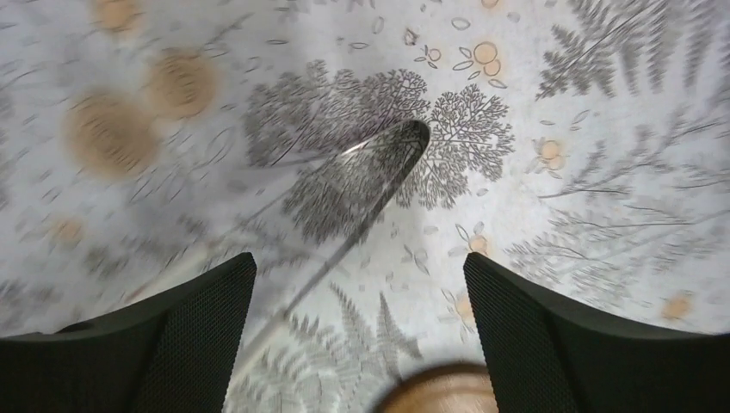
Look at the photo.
Report the depth value at the surface at [85, 316]. [inches]
I'd estimate 7.4 inches.

Identify whichever of the surface at [404, 31] and the saucer @ [435, 394] lies farther from the camera.
I think the saucer @ [435, 394].

What is the distance between the camera and the surface at [328, 349] (inches)?
Somewhere near 8.2 inches.

What's the range from the camera to the surface at [702, 152] (inches)?
Estimated at 7.8 inches.

Tell me how far into the scene the surface at [697, 202] sits, measured from the camera. [inches]
It's roughly 8.1 inches from the lens.

Find the depth of the surface at [51, 84]. [inches]
I'd estimate 6.3 inches.

How much distance separates the camera from the surface at [596, 54] (inches)?
I'd estimate 7.1 inches.

